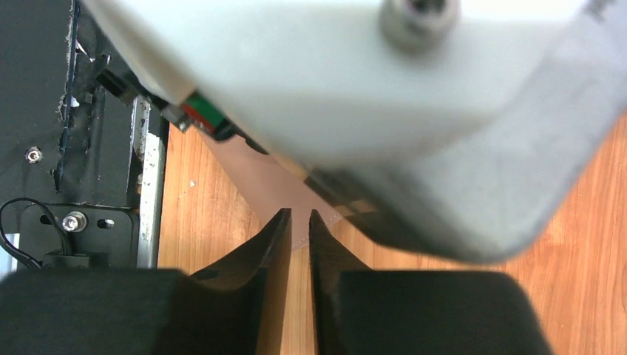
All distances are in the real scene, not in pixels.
Kindly provide the distance between pixel (557, 254) and pixel (83, 146).

~35.5 centimeters

How far from the camera would you say pixel (97, 46) is?

~21.3 centimeters

How much distance lies between pixel (207, 303) and pixel (97, 46), point to point?

~23.8 centimeters

distance pixel (234, 329) and pixel (105, 163)

~20.8 centimeters

Which one's further back, pixel (234, 329) or pixel (83, 146)?

pixel (83, 146)

Which would the camera see as farther away: pixel (105, 163) or pixel (207, 303)?

pixel (105, 163)

Tell me the distance between the camera and pixel (408, 259).

~23.5 centimeters

